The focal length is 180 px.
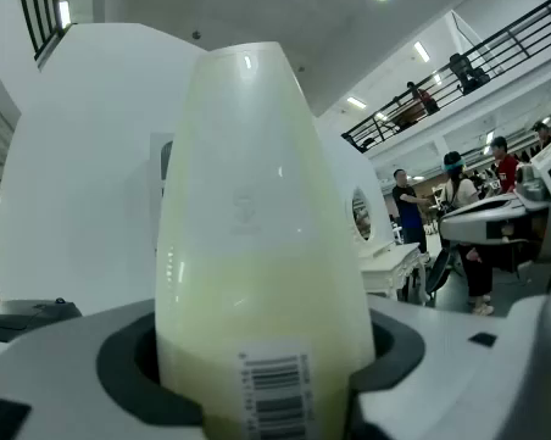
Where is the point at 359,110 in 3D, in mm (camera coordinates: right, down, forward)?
(2835, -3554, 5202)

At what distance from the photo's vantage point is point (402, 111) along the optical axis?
11.948 ft

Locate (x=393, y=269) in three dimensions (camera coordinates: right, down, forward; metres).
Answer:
(1.062, 0.470, 1.526)

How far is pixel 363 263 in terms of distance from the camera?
5.717 feet

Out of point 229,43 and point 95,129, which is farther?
point 229,43

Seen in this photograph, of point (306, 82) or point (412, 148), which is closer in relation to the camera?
point (412, 148)

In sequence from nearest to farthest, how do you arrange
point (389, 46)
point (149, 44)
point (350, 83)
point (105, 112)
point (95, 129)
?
point (95, 129) < point (105, 112) < point (149, 44) < point (389, 46) < point (350, 83)

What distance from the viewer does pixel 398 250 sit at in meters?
1.916

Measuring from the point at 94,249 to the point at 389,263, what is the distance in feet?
7.022

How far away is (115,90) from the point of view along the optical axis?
859mm

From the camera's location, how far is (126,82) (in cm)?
91.4

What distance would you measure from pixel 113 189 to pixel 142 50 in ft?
5.055

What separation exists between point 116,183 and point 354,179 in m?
2.311

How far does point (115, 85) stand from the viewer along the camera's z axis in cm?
86.1

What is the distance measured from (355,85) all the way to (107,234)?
631.2 centimetres

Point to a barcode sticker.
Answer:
[276,401]

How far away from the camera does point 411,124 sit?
3581 millimetres

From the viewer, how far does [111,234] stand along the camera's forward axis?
0.653 m
